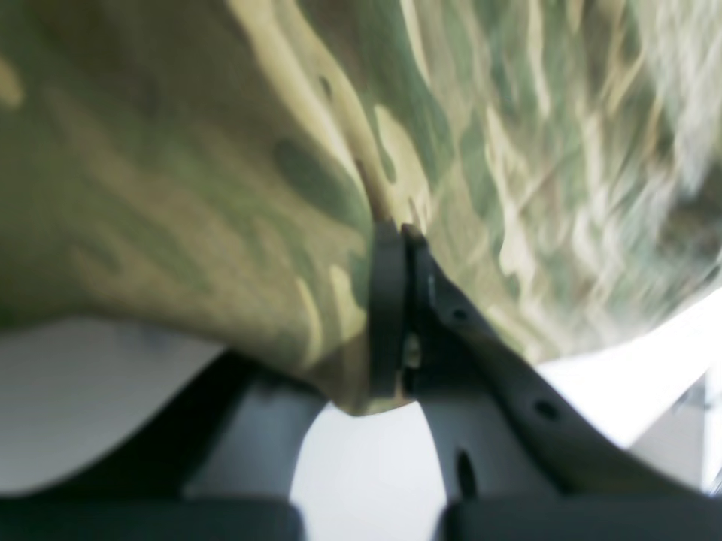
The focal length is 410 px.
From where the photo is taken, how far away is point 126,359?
9.1 cm

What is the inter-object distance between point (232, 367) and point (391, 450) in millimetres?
84

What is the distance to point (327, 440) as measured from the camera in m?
0.123

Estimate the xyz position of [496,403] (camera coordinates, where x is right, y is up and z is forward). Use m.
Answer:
(0.022, -0.021, 0.064)

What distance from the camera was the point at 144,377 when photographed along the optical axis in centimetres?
9.3

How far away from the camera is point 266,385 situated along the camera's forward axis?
0.233 feet

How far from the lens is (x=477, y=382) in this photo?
0.070 meters

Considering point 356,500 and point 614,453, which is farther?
point 356,500

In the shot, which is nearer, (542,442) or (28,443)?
(542,442)

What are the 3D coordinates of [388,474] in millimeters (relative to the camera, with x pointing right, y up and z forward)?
(9, -68, 135)

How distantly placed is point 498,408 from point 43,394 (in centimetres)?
8.9

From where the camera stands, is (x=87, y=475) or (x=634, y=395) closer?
(x=87, y=475)

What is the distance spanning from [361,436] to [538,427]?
80 millimetres

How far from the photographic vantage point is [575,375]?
0.204 meters

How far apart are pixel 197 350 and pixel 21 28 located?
0.224 feet

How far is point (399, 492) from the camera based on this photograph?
13.8 centimetres

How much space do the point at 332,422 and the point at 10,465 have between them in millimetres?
74

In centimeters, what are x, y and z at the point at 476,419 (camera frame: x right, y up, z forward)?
(2.0, -2.6, 7.1)

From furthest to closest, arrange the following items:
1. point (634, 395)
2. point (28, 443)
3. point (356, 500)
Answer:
point (634, 395)
point (356, 500)
point (28, 443)

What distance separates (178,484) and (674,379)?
1.190 feet

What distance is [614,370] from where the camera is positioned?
0.234 meters

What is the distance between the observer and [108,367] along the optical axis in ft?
0.295

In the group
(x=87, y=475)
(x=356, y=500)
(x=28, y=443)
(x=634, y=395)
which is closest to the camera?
(x=87, y=475)
